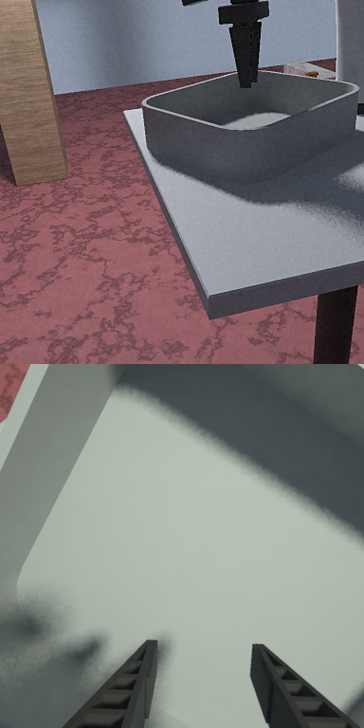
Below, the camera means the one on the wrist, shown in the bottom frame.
**Of the spot at pixel (x=298, y=670) and the spot at pixel (x=258, y=423), which one is farther from the camera?**
The spot at pixel (x=298, y=670).

**Range to the bin at pixel (x=197, y=543), in cm?**
~22.4 centimetres.

**Quick one: depth of the spot at pixel (x=287, y=584), in cm?**
~22.5 centimetres.

**How far does the camera sit from the spot at pixel (x=120, y=469), in cm?**
~21.8 centimetres.

**how far away is the spot at pixel (x=45, y=699) from the camera in this shot
[cm]**
~20.7 centimetres.

**Please tell me the depth of the spot at pixel (x=45, y=543) as seen from the camera. [cm]**
~23.4 centimetres.

